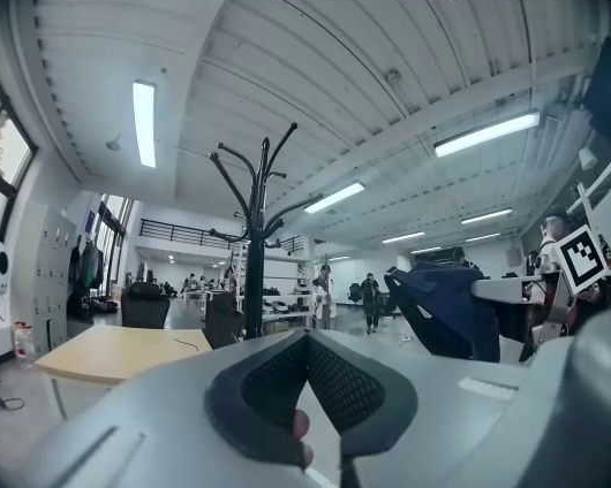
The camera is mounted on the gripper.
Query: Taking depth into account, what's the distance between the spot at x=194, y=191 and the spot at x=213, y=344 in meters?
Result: 2.8 meters
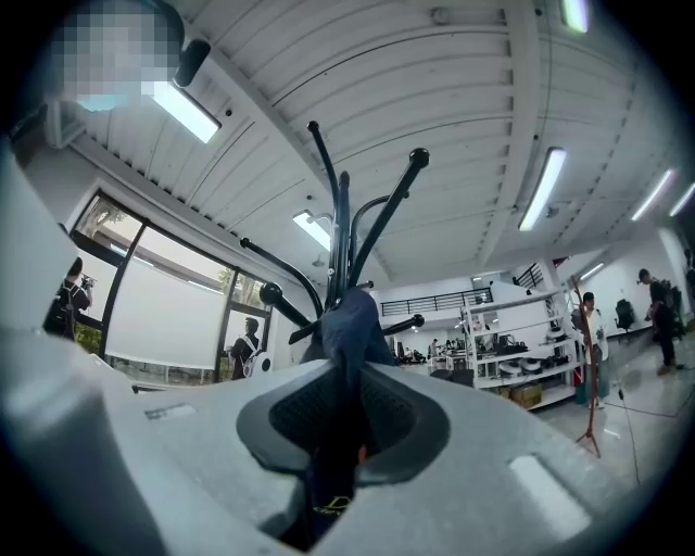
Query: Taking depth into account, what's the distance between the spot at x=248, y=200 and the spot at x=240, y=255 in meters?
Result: 1.2 meters
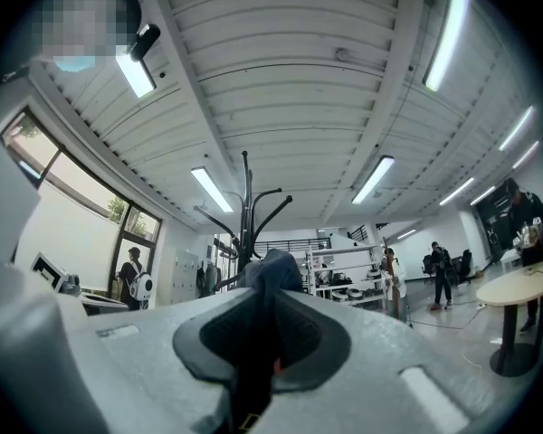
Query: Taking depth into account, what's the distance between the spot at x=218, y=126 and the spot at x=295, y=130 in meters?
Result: 0.9 meters
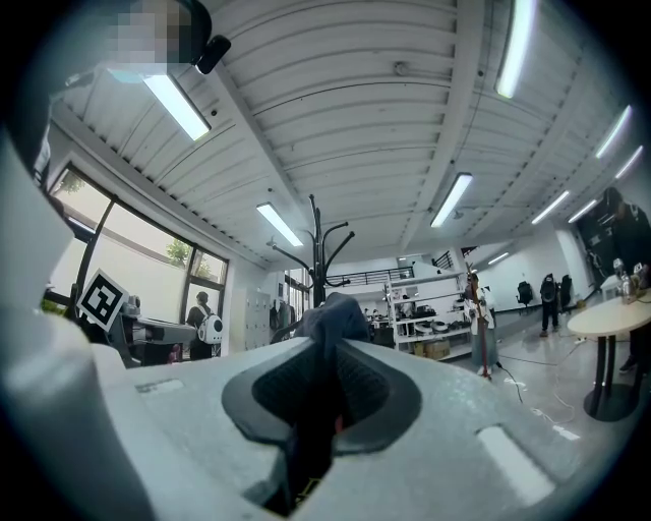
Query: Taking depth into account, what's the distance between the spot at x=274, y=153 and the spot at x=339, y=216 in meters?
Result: 1.5 meters
